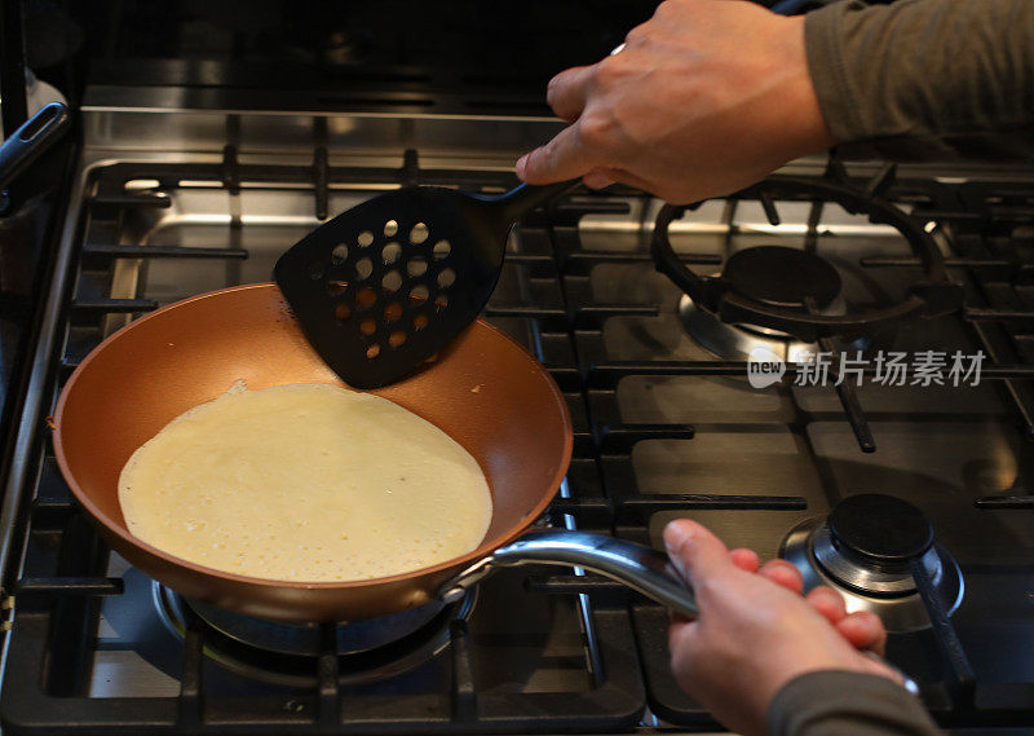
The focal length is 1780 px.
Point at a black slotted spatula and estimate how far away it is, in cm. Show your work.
Pixel: (400, 274)
Edge pixels: (306, 331), (575, 181)
Span in pixels = sqrt((575 - 306)^2 + (331 - 181)^2) = 308 px
True span ≈ 16.9 cm
Distance from the camera = focal length * true span / span in pixels = 1780 * 16.9 / 308 = 97.7 cm
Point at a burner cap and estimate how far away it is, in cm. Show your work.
Pixel: (782, 276)
Edge pixels: (723, 268), (839, 285)
Span in pixels = sqrt((839 - 723)^2 + (285 - 268)^2) = 117 px
True span ≈ 7.0 cm
Distance from the camera = focal length * true span / span in pixels = 1780 * 7.0 / 117 = 106.5 cm
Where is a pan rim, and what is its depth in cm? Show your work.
Pixel: (312, 585)
Edge pixels: (56, 457), (560, 484)
Span in pixels = sqrt((560 - 56)^2 + (484 - 457)^2) = 505 px
True span ≈ 23.1 cm
Distance from the camera = focal length * true span / span in pixels = 1780 * 23.1 / 505 = 81.4 cm
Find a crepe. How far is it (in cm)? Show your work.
Pixel: (305, 488)
Edge pixels: (119, 480), (489, 496)
Span in pixels = sqrt((489 - 119)^2 + (496 - 480)^2) = 370 px
True span ≈ 19.1 cm
Distance from the camera = focal length * true span / span in pixels = 1780 * 19.1 / 370 = 91.9 cm
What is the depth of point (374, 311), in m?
0.981
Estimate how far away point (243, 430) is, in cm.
96.1
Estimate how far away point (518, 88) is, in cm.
117.5
